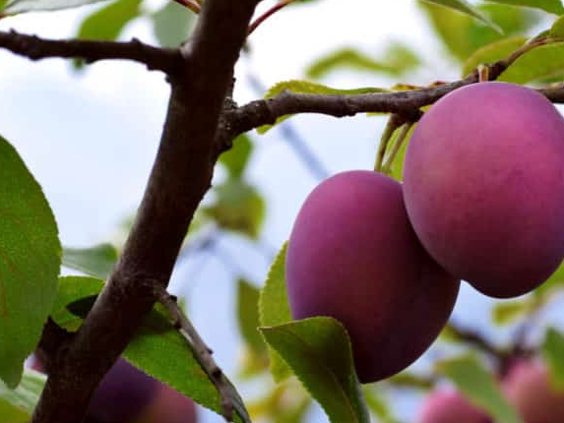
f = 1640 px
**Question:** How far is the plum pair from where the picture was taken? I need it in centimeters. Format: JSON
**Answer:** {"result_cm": 30.3}

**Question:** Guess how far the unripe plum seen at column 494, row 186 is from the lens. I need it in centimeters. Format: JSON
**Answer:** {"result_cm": 30.3}

